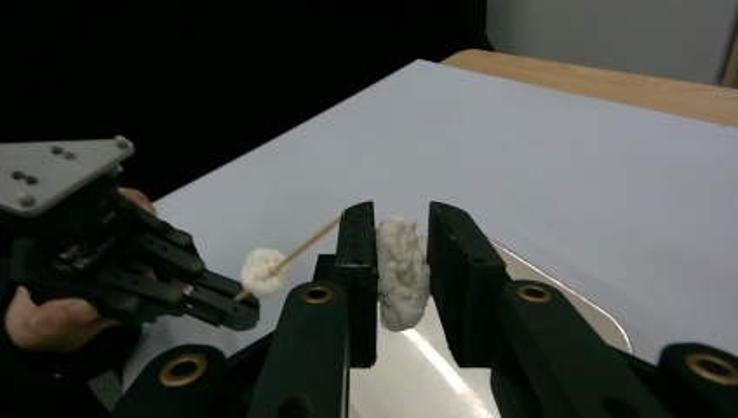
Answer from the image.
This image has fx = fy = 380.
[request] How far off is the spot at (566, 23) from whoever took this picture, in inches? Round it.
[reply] That's 39 inches.
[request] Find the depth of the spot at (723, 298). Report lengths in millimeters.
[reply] The depth is 206 millimeters.
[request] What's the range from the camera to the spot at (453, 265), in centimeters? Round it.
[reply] The depth is 8 centimeters.
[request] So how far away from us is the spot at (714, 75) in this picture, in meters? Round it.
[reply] 0.82 meters or so.
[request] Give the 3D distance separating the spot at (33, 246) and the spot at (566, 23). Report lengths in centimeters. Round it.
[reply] Around 117 centimeters.
